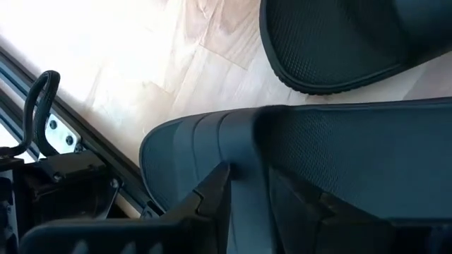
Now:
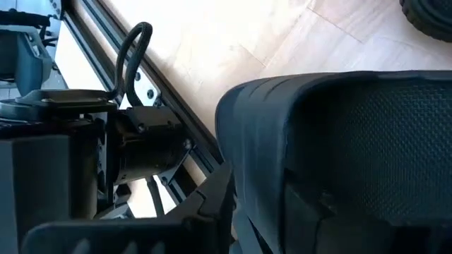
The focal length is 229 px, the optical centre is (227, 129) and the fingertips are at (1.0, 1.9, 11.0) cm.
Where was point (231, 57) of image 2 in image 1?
[144, 93]
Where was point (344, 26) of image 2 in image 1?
[229, 57]
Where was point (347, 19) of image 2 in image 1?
[231, 51]
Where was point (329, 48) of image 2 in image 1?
[222, 76]
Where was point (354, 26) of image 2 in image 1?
[236, 56]
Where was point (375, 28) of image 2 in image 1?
[252, 56]
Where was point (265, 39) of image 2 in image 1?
[171, 74]
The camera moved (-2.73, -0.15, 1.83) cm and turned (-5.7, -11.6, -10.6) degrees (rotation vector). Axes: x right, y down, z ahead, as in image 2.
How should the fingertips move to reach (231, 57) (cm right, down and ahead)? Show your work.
Match in image 1: (144, 93)
Lens distortion: small
Corrected for the turn = (144, 93) rotated by (5.7, 11.6, 10.6) degrees = (202, 61)
Parallax in x = 202 - 231 = -29 px
Pixels from centre = 202 - 227 = -25 px
Depth = (focal length * move right - pixels from centre * move ahead) / parallax = (229 * (-2.73) - (-25) * 1.83) / (-29) = (-625.17 - (-45.75)) / (-29) = -579.42 / (-29) = 20.0 cm
Right of the camera = (x - centre x) * depth / focal length = (231 - 227) * 20.0 / 229 = 0.3 cm
Down from the camera = (y - centre y) * depth / focal length = (57 - 129) * 20.0 / 229 = -6.3 cm
From the fingertips = (right, down, depth) - fingertips = (0.3, -6.3, 20.0) - (1.0, 1.9, 11.0) = (-0.7, -8.2, 9.0) cm
Would the fingertips close on that exact spot? no
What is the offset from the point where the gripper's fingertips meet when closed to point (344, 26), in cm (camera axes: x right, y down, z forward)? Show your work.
Match in image 1: (229, 57)
Lens distortion: small
Corrected for the turn = (229, 57) rotated by (5.7, 11.6, 10.6) degrees = (293, 35)
Parallax in x = 293 - 344 = -51 px
Pixels from centre = 293 - 227 = 66 px
Depth = (focal length * move right - pixels from centre * move ahead) / parallax = (229 * (-2.73) - 66 * 1.83) / (-51) = (-625.17 - 120.78) / (-51) = -745.95 / (-51) = 14.6 cm
Right of the camera = (x - centre x) * depth / focal length = (344 - 227) * 14.6 / 229 = 7.5 cm
Down from the camera = (y - centre y) * depth / focal length = (26 - 129) * 14.6 / 229 = -6.6 cm
From the fingertips = (right, down, depth) - fingertips = (7.5, -6.6, 14.6) - (1.0, 1.9, 11.0) = (6.5, -8.5, 3.6) cm
Would the fingertips close on that exact spot? no
